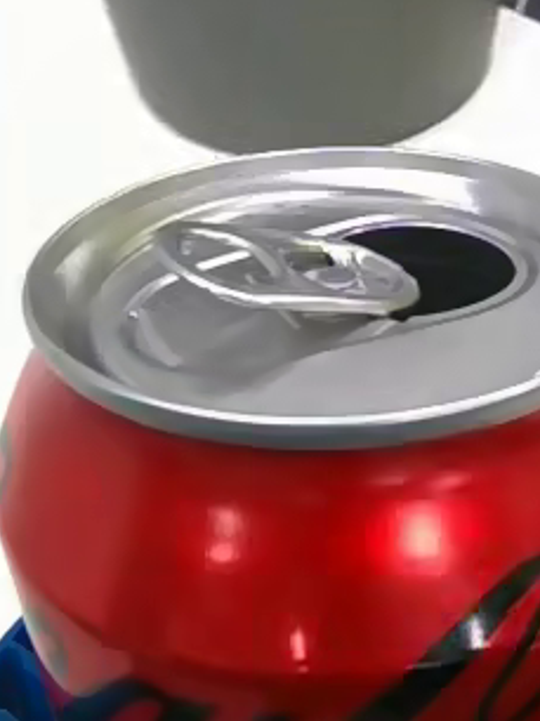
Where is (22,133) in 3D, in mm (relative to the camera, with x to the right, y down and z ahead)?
(-101, -94, 383)

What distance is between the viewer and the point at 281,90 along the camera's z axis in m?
0.330

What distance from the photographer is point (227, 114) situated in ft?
1.141

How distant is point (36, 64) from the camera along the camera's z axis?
1.365ft

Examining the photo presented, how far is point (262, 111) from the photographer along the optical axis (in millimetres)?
341

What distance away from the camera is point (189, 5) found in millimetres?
312

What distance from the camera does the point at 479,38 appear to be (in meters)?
0.351

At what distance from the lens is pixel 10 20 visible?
17.49 inches

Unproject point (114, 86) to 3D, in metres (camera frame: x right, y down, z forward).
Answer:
(-0.067, -0.119, 0.399)

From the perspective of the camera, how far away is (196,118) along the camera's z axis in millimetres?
359

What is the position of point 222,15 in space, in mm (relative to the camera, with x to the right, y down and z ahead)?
(-16, -118, 310)

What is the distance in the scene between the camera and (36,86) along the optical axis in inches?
15.99
